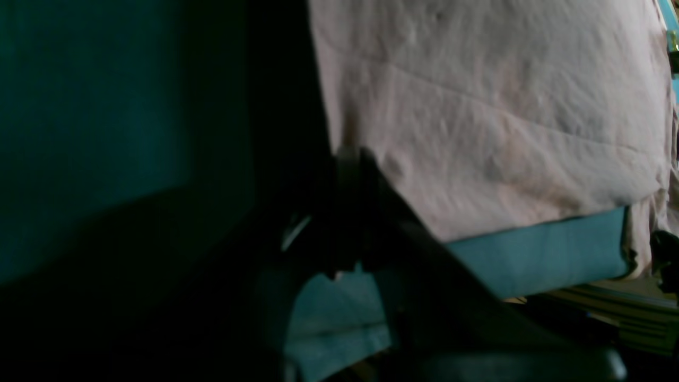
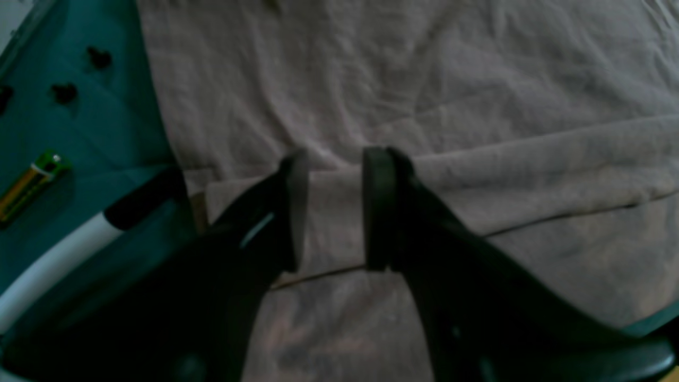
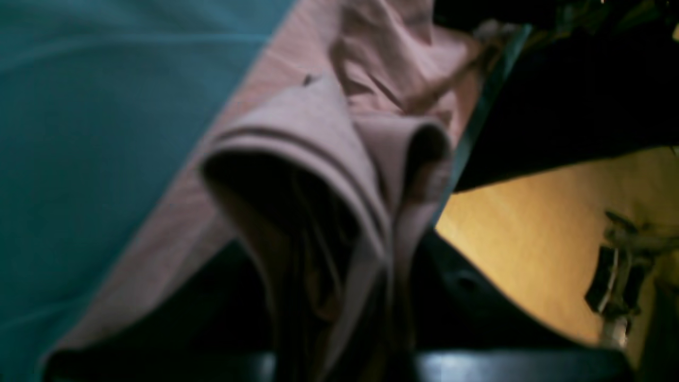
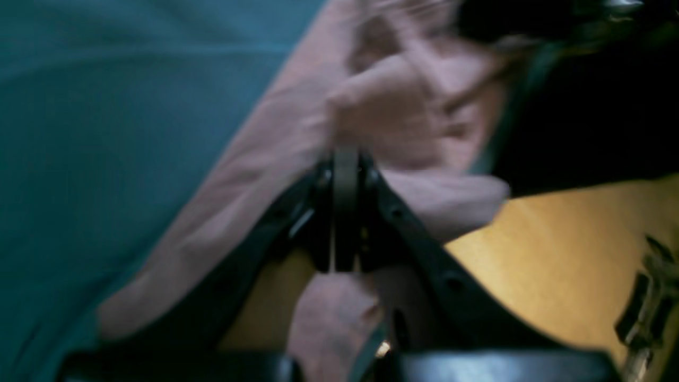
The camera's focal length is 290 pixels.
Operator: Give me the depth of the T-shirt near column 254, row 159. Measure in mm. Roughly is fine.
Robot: 186 mm
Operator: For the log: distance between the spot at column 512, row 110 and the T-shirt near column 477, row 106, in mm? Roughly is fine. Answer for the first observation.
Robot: 36 mm
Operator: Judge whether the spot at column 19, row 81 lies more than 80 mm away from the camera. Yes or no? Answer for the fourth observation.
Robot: yes
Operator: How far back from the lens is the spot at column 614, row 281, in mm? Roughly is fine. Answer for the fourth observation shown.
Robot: 1328 mm
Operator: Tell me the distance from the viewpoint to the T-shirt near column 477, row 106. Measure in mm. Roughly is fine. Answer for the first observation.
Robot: 162 mm
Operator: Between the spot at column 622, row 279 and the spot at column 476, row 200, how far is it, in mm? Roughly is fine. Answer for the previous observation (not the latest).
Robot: 964 mm
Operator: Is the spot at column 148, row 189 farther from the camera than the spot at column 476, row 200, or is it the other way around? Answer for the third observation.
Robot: the spot at column 476, row 200
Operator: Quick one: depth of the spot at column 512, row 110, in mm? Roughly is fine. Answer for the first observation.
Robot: 180 mm
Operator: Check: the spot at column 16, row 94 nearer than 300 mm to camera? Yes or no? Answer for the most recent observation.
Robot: yes
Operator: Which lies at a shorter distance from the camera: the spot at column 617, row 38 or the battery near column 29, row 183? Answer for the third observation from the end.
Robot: the battery near column 29, row 183
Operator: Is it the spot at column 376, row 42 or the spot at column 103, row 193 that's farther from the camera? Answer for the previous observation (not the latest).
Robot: the spot at column 376, row 42
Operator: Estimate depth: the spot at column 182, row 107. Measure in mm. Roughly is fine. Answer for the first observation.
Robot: 90 mm
